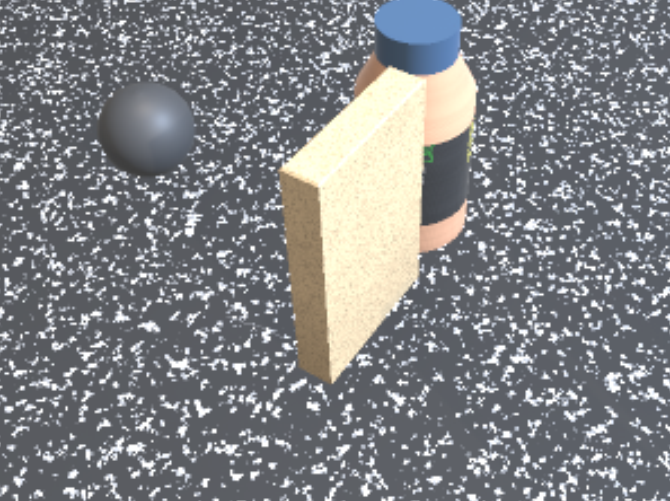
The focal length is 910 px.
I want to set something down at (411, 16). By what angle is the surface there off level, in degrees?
0°
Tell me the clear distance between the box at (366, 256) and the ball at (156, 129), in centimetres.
9.6 centimeters
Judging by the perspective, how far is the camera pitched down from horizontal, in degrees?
47°
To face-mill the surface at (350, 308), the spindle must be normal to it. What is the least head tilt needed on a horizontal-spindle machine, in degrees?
0°
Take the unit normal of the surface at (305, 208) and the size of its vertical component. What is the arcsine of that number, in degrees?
0°
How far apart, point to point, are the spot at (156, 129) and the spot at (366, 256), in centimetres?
11.8 centimeters
